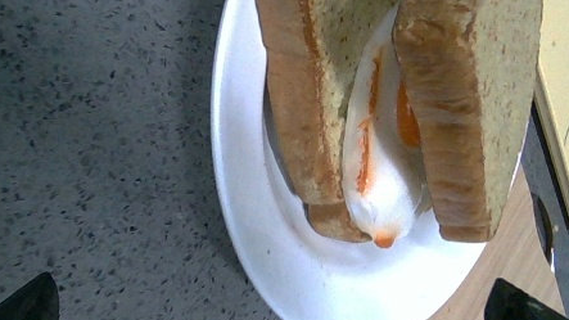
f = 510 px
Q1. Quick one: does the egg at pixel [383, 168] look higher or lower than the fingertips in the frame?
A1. higher

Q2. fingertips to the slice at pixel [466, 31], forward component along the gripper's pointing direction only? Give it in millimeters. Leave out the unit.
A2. 40

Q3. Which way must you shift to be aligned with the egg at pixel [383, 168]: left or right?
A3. right

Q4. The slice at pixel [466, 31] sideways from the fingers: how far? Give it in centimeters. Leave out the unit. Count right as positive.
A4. 4.5

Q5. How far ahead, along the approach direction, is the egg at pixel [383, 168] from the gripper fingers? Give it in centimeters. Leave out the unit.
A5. 8.8

